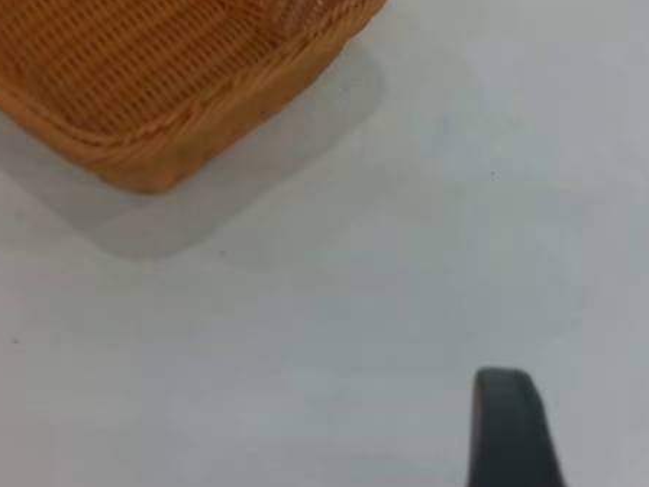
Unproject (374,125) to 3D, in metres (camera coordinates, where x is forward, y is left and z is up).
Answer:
(0.519, -0.030, 0.070)

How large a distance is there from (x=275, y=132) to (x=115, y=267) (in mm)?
121

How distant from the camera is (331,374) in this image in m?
0.44

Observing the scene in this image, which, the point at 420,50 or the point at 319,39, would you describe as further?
the point at 420,50

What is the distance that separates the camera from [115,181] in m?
0.45

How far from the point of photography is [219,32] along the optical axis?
527 mm

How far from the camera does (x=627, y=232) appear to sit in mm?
496

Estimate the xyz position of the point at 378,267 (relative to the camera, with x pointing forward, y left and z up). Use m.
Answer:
(0.474, -0.029, -0.013)

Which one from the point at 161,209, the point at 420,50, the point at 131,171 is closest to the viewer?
the point at 131,171

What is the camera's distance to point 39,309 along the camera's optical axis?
44.9 centimetres

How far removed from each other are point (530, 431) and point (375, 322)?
354 millimetres

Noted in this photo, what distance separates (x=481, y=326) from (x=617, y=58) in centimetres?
21.4

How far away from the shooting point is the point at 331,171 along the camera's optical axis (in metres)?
0.50

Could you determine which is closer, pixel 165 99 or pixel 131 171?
pixel 131 171

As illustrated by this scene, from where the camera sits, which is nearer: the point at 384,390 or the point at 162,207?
the point at 384,390

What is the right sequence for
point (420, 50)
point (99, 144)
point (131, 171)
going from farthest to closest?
point (420, 50), point (131, 171), point (99, 144)

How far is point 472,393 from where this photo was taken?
1.451ft

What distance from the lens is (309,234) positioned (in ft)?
1.58

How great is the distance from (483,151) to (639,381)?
0.15 meters

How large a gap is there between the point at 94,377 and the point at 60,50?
197mm

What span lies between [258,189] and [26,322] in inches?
5.46

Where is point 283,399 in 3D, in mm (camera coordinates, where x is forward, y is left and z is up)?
(436, 20, -76)

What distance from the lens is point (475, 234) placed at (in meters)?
0.49
